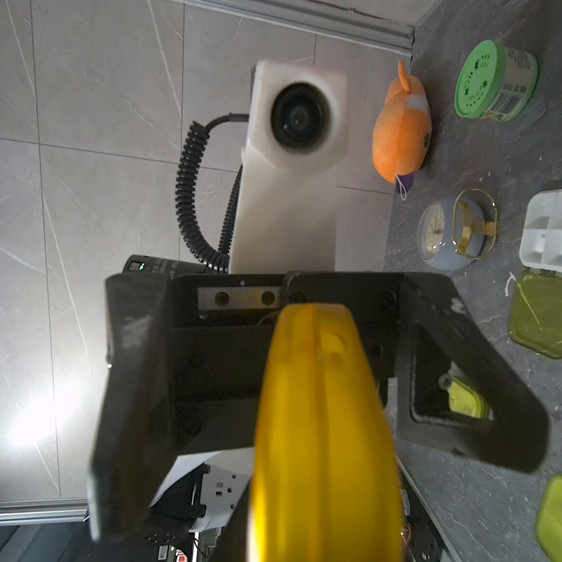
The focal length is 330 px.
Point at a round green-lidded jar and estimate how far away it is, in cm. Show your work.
Pixel: (498, 70)
Opposite edges: (460, 72), (529, 96)
Span in the image = √((529 - 460)² + (96 - 72)²) = 73 px
Physical span ≈ 8.0 cm
Distance = focal length × physical span / span in the image = 330 × 8.0 / 73 = 36.2 cm
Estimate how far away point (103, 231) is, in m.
0.666
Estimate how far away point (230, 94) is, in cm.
66.0
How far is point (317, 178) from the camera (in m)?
0.123
